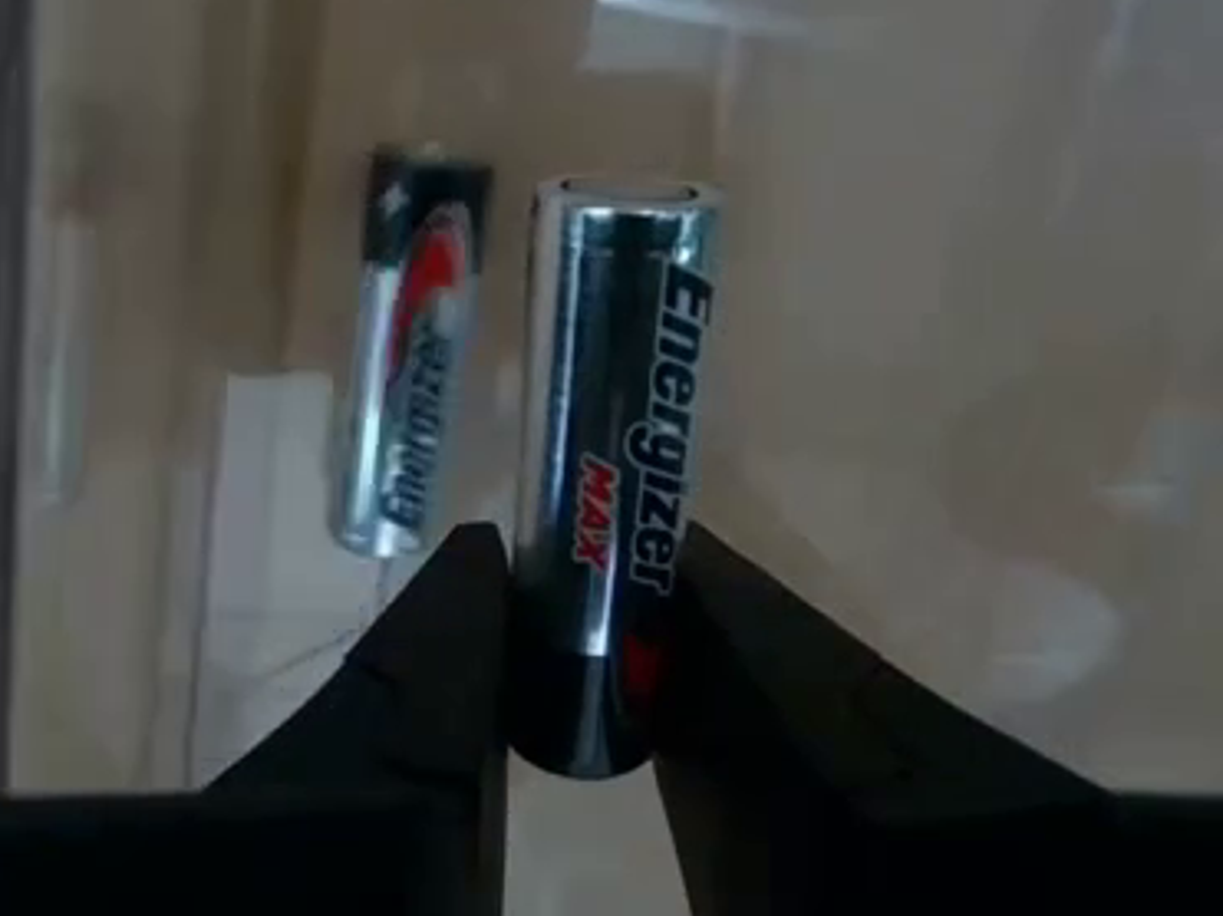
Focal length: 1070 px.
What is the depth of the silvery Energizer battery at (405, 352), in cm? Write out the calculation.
Actual span ≈ 1.3 cm
Endpoints: (354, 346), (458, 359)
Span in pixels = √((458 − 354)² + (359 − 346)²) = 105 px
Distance = focal length × actual span / span in pixels = 1070 × 1.3 / 105 = 13.2 cm
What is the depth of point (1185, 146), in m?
0.157
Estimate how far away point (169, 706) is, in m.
0.159
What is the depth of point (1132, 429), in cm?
17.3
